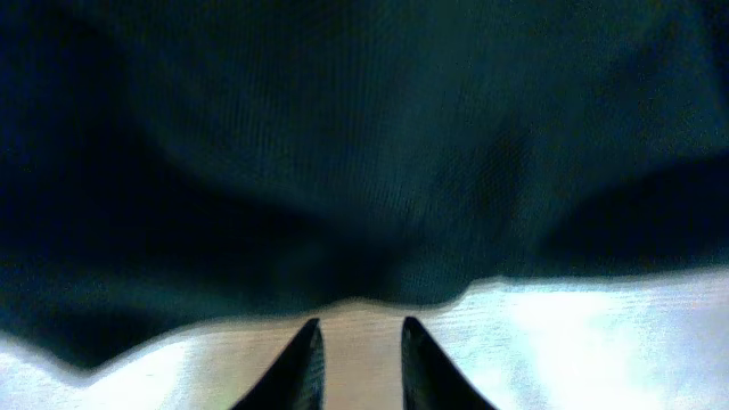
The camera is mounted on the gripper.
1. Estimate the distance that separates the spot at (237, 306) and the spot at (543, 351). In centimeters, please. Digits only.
12.6
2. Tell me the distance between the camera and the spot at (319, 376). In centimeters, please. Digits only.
8.8
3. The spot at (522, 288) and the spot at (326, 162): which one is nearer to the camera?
spot at (326, 162)
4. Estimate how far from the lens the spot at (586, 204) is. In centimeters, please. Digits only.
12.5
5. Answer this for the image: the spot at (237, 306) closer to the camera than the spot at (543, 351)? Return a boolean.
true
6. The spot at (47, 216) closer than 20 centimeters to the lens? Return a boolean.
true
